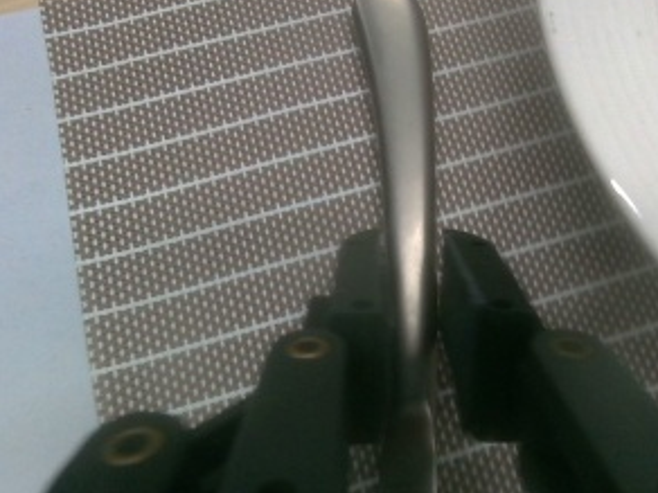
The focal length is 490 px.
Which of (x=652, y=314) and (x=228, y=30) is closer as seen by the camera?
(x=652, y=314)

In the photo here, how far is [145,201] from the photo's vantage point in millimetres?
122

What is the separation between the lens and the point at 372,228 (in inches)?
4.01

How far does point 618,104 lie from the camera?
0.285 ft

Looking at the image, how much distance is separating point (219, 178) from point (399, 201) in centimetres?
4.8

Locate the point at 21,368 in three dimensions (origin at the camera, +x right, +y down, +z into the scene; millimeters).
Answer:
(-68, 27, 114)

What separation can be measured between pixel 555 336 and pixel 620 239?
0.189ft

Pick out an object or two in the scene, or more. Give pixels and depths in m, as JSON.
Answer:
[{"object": "placemat", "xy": [228, 174], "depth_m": 0.122}]

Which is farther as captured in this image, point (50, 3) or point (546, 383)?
point (50, 3)

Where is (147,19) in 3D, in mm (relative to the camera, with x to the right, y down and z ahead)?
(-48, -61, 134)

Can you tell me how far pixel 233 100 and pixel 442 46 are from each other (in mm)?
57

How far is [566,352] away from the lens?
65mm

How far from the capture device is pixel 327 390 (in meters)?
0.061

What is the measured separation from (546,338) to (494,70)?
0.082 m

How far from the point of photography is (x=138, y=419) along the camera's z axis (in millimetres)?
62

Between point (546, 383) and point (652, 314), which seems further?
point (652, 314)

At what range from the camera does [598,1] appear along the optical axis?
93 mm

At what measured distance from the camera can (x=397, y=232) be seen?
0.317ft
